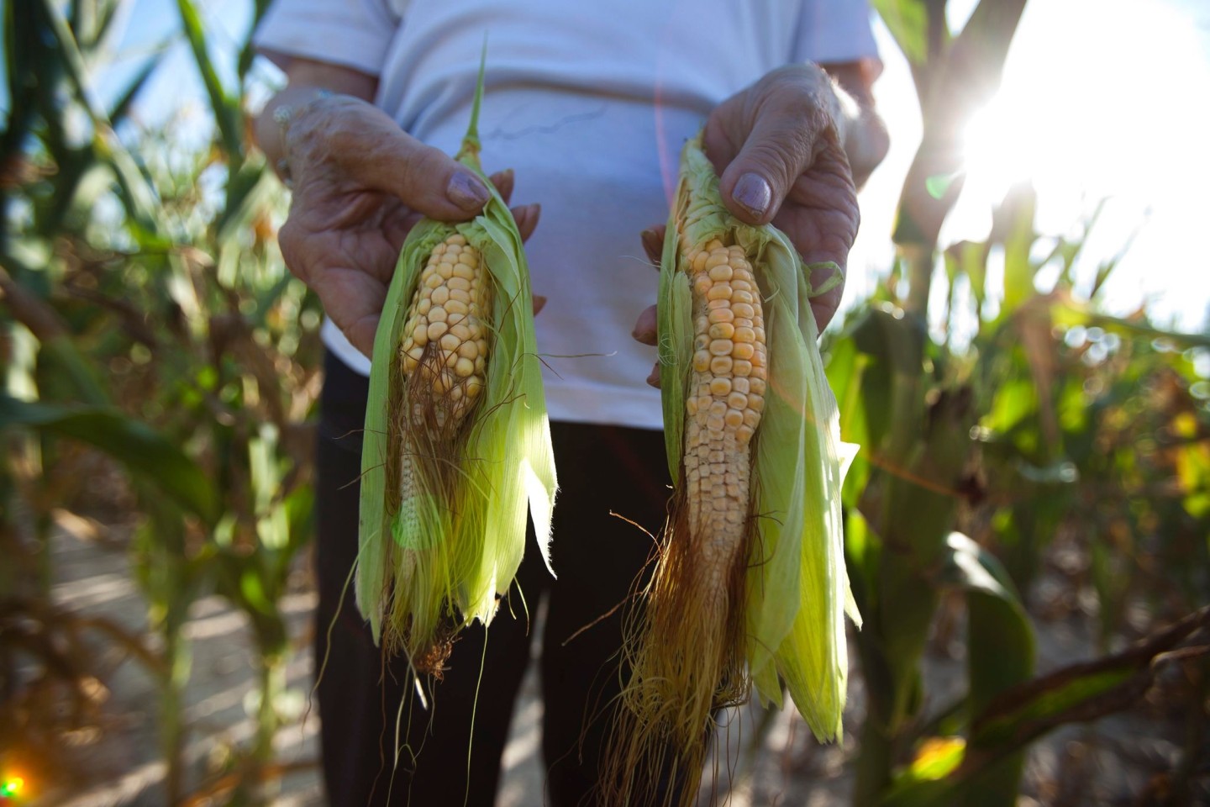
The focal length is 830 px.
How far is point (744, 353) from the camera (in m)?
0.357
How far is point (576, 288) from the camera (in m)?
0.465
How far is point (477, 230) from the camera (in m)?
0.400
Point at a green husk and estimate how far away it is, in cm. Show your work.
Position in the image: (458, 472)
Edge pixels: (423, 671), (481, 71)
Apparent size = √((481 − 423)² + (671 − 71)²) = 603 px
Actual size ≈ 28.0 cm
Distance = focal length × actual size ÷ apparent size = 830 × 28.0 ÷ 603 = 38.5 cm
